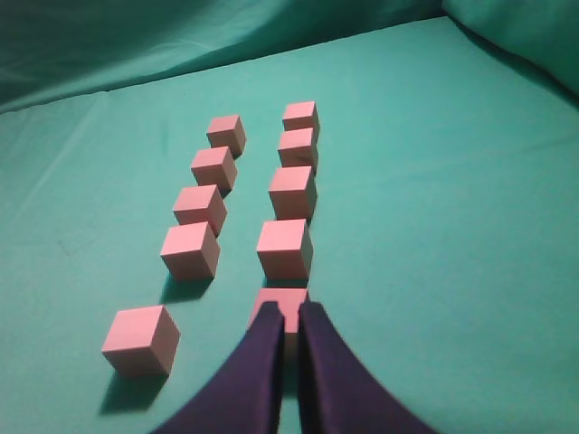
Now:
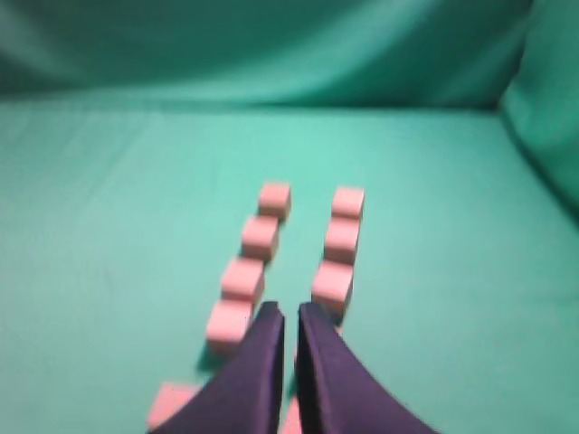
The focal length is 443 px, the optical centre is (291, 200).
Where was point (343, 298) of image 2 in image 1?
[302, 187]
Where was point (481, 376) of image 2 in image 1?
[460, 223]
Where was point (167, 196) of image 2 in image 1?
[117, 159]
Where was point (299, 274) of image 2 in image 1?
[259, 187]
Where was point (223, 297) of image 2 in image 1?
[179, 222]
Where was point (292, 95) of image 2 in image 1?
[236, 51]
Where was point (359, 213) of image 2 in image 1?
[312, 119]
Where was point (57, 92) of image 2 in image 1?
[3, 107]
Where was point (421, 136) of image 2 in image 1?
[369, 52]
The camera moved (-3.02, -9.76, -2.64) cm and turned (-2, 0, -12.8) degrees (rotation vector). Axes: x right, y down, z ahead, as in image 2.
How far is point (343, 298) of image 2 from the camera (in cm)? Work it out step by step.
In image 1: (302, 187)
Lens distortion: small
Without the rotation = (302, 187) rotated by (2, 0, 12.8) degrees = (306, 174)
Disparity in y = 174 - 298 = -124 px
Pixels from centre = 174 - 200 = -26 px
Depth = (focal length · move down - pixels from centre · move ahead) / disparity = (443 · (-9.76) - (-26) · (-2.64)) / (-124) = (-4323.68 - 68.64) / (-124) = -4392.32 / (-124) = 35.4 cm
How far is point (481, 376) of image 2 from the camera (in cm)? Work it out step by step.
In image 1: (460, 223)
Lens distortion: small
Without the rotation = (460, 223) rotated by (2, 0, 12.8) degrees = (452, 244)
Disparity in y = 244 - 376 = -132 px
Pixels from centre = 244 - 200 = 44 px
Depth = (focal length · move down - pixels from centre · move ahead) / disparity = (443 · (-9.76) - 44 · (-2.64)) / (-132) = (-4323.68 - (-116.16)) / (-132) = -4207.52 / (-132) = 31.9 cm
